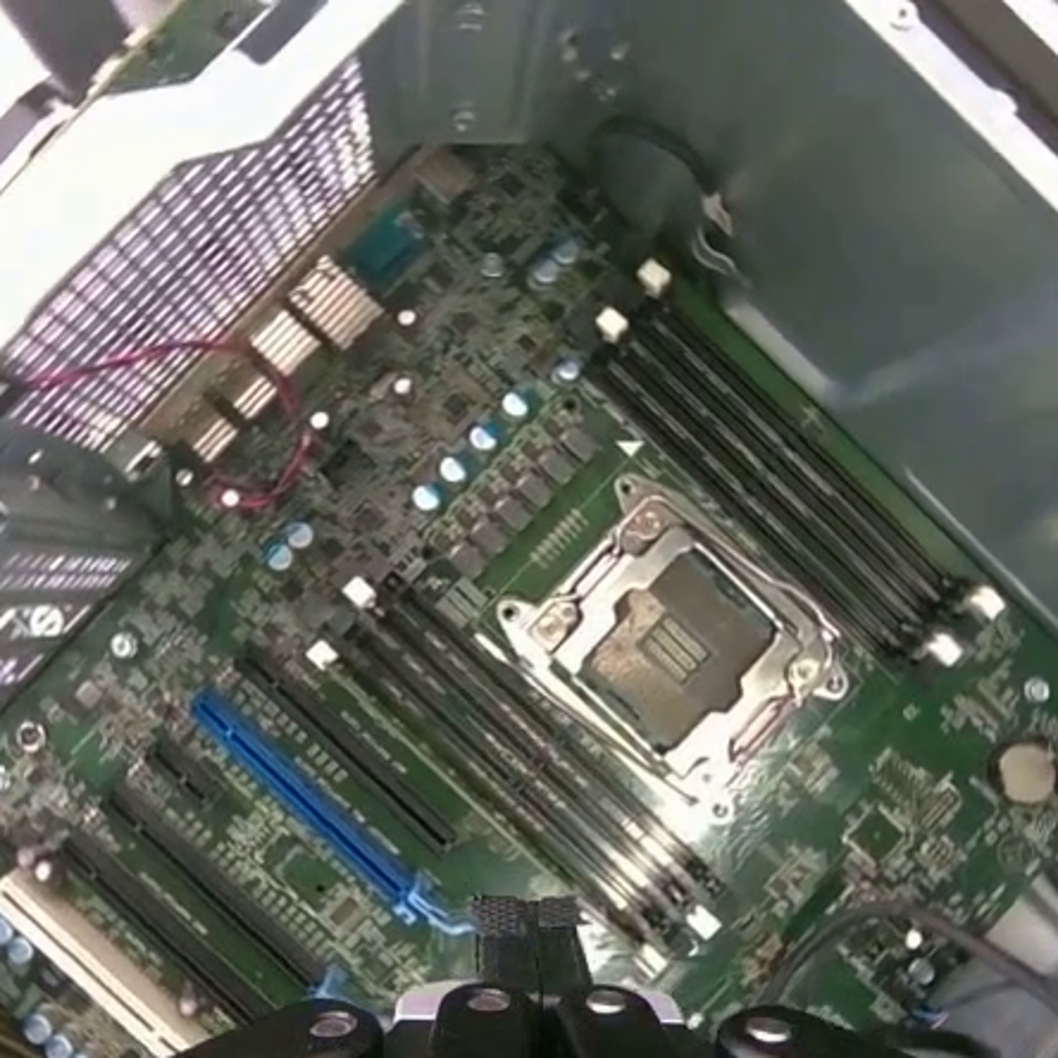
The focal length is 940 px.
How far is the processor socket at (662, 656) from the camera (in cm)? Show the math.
Actual size: about 7.6 cm
Edges: (602, 734), (743, 554)
Apparent size = sqrt((743 - 602)^2 + (734 - 554)^2) = 229 px
Distance = focal length * actual size / apparent size = 940 * 7.6 / 229 = 31.2 cm
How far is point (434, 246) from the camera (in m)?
0.311
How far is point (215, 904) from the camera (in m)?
0.295
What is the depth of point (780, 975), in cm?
30.5
